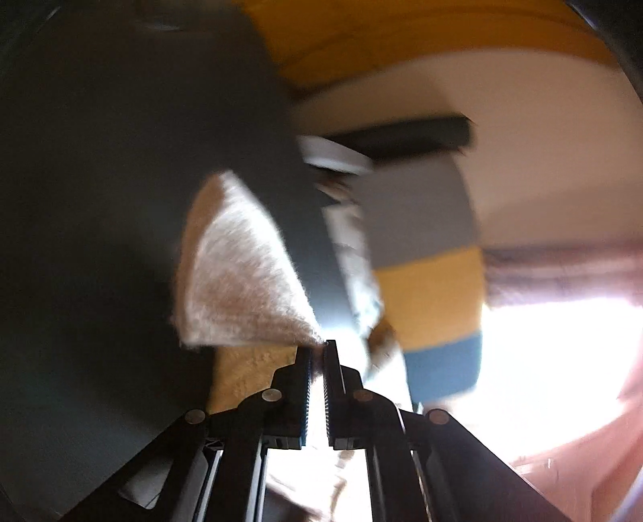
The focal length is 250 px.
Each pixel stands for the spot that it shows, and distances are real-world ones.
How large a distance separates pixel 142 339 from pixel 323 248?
300 millimetres

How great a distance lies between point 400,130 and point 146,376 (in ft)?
3.35

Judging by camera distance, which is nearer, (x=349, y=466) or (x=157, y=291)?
(x=157, y=291)

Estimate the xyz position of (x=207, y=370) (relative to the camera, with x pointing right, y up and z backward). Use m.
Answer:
(-0.088, -0.070, -0.180)

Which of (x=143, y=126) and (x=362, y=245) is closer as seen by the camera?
(x=143, y=126)

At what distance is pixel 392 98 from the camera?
868mm

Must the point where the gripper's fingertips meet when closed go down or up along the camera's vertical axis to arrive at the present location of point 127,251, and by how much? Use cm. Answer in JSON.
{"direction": "up", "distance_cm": 5.7}

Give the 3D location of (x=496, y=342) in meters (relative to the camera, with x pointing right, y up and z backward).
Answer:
(1.058, -0.344, -1.142)

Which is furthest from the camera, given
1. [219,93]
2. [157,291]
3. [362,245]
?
[362,245]

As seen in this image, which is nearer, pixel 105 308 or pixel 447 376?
pixel 105 308

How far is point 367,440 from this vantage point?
0.06 meters

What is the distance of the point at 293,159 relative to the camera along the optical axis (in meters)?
0.35

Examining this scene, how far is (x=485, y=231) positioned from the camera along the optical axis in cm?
90.3

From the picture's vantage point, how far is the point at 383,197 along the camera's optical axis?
842 millimetres

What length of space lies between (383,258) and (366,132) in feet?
1.65

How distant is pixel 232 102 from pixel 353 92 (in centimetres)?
100.1

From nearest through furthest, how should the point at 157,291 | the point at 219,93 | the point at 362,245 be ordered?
1. the point at 157,291
2. the point at 219,93
3. the point at 362,245

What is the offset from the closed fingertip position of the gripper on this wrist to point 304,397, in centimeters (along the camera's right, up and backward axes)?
(-0.4, -0.5, 5.0)

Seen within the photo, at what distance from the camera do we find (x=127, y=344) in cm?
12.8

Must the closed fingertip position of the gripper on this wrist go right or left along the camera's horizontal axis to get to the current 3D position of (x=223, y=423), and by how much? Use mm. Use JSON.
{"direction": "left", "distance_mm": 29}

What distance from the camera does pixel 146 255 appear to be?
0.495 feet

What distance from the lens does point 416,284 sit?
2.945ft

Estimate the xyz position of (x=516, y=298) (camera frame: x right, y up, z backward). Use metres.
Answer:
(0.958, -0.074, -0.901)

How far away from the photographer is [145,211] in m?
0.15

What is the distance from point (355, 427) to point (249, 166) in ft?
0.93

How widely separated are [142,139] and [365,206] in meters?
0.81

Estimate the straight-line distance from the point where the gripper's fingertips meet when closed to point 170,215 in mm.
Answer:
153
